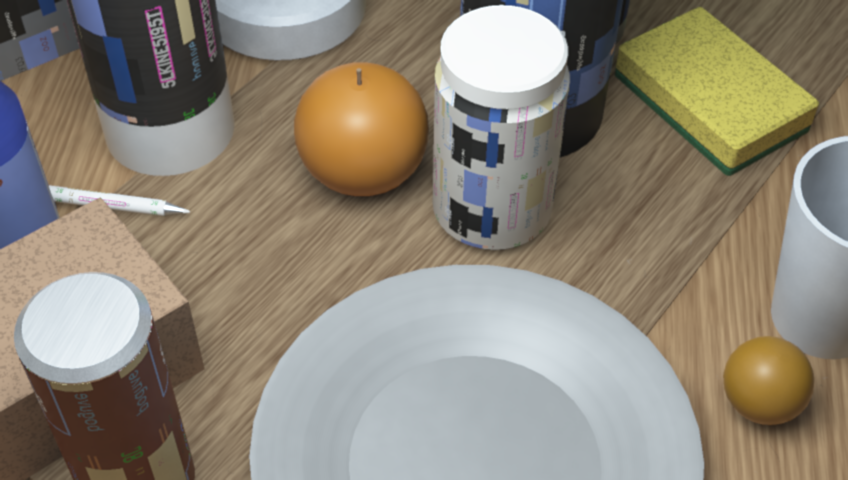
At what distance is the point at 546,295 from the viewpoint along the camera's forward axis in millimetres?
633

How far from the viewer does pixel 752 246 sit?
2.233ft

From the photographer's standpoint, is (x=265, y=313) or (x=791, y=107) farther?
(x=791, y=107)

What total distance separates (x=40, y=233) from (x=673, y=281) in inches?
12.89

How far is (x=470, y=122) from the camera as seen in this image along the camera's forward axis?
59.8 centimetres

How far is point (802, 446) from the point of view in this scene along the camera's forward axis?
0.602 m

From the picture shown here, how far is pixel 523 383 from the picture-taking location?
61.7cm

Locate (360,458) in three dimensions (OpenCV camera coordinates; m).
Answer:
(-0.030, 0.104, 0.589)

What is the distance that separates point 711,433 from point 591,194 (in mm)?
160

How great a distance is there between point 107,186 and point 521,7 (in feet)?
0.845

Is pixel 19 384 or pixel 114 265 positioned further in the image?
pixel 114 265

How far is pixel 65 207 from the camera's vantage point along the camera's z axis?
2.280ft

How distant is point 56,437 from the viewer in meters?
0.514

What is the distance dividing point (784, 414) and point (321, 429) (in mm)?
220

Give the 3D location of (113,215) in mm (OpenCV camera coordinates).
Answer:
(-154, -12, 611)

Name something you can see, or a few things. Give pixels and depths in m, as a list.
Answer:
- jar (498, 125): 0.594 m
- sponge (715, 90): 0.719 m

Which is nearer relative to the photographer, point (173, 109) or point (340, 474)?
point (340, 474)

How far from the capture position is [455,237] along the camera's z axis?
67.2 cm
